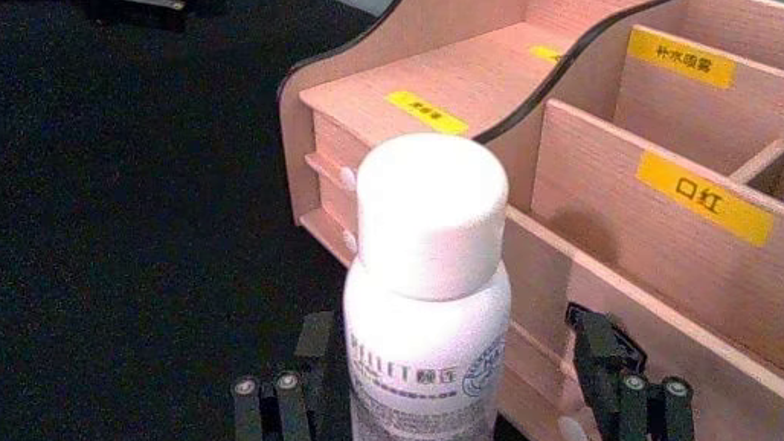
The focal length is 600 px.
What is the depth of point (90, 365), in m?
0.258
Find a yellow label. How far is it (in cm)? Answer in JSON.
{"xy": [667, 177], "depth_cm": 22.3}
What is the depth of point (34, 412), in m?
0.239
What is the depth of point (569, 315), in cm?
20.2
